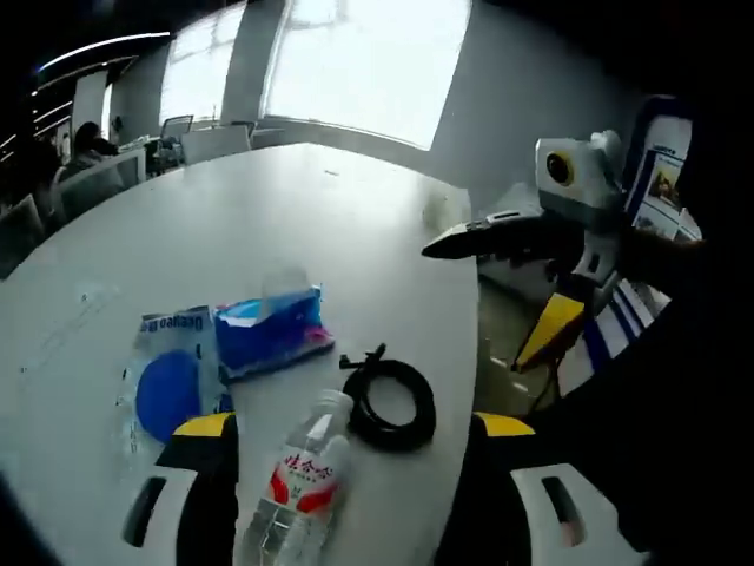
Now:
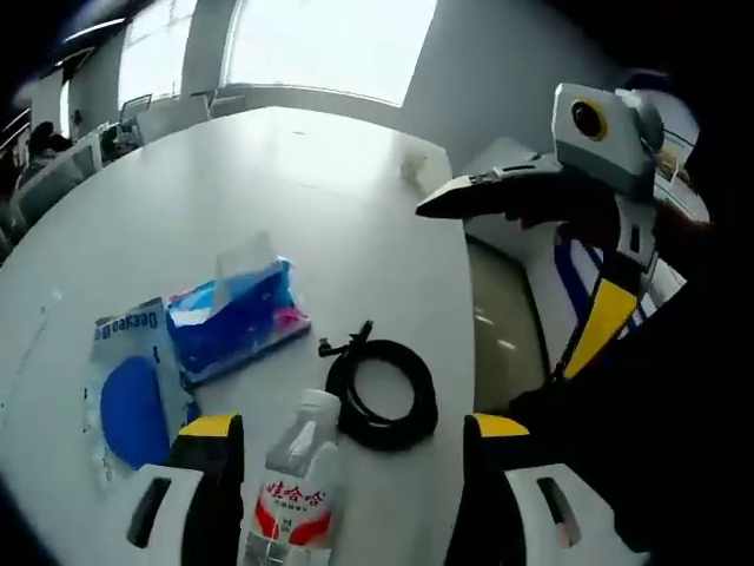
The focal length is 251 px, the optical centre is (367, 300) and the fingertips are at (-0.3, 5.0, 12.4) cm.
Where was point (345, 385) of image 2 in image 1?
[359, 396]
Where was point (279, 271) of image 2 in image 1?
[312, 297]
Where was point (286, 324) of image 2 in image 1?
[315, 340]
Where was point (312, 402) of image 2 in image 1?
[331, 400]
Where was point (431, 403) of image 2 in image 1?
[431, 416]
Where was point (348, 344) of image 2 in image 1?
[364, 361]
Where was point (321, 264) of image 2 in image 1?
[348, 294]
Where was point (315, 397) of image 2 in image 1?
[333, 397]
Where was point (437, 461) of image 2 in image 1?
[434, 466]
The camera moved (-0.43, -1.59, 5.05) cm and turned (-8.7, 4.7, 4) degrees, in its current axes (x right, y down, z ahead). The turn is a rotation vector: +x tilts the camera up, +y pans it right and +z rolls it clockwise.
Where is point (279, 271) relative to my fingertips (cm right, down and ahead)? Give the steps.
Match in image 1: (312, 297)
Lens distortion: too large to triangulate
Estimated depth ~ 24.0 cm
Right of the camera ~ -8.7 cm
Down from the camera ~ -2.9 cm
Offset = (right, down, depth) - fingertips = (-8.7, -2.9, 24.0) - (-0.3, 5.0, 12.4) = (-8.4, -7.9, 11.6) cm
Between the fingers? no
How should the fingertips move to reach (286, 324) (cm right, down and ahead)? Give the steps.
Match in image 1: (315, 340)
Lens distortion: small
With the camera's turn undone = (315, 340) rotated by (8.7, -4.7, -4) degrees = (296, 306)
Disparity in y = 306 - 324 = -18 px
Pixels from centre = 306 - 300 = 6 px
Depth = (focal length * move down - pixels from centre * move ahead) / disparity = (251 * (-1.59) - 6 * 5.05) / (-18) = (-399.09 - 30.3) / (-18) = -429.39 / (-18) = 23.9 cm
Right of the camera ~ -7.9 cm
Down from the camera ~ 2.4 cm
Offset = (right, down, depth) - fingertips = (-7.9, 2.4, 23.9) - (-0.3, 5.0, 12.4) = (-7.6, -2.6, 11.5) cm
Between the fingers? no
